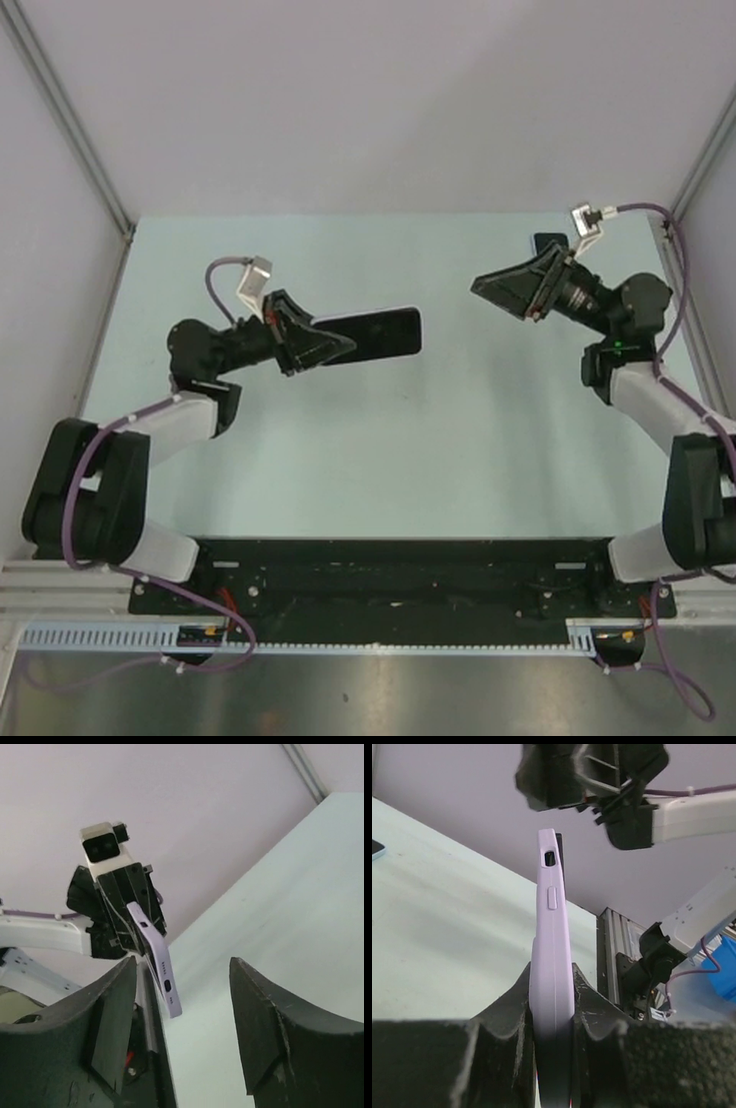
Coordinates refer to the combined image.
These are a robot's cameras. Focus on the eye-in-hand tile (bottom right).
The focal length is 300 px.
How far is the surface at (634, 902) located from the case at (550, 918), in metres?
roughly 0.803 m
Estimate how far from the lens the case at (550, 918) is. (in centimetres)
11.3 cm.
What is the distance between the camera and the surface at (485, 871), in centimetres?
The surface at (485, 871) sits about 70.6 cm away.
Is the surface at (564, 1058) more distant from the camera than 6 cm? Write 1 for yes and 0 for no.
1
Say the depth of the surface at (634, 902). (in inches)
I'd say 34.5 in.
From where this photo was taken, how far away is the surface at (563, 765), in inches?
12.2 in or so.
